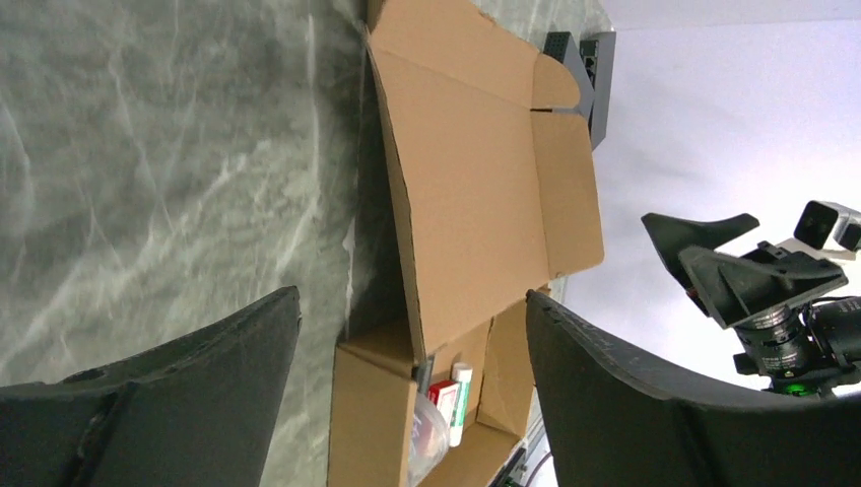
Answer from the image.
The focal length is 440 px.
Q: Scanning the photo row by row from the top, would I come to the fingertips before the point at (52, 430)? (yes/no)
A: Yes.
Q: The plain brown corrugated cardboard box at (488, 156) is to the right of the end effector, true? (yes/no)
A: Yes.
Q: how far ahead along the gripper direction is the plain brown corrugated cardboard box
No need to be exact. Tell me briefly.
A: 20 centimeters or so.
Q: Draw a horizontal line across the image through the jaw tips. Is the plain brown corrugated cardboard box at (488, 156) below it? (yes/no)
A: No.
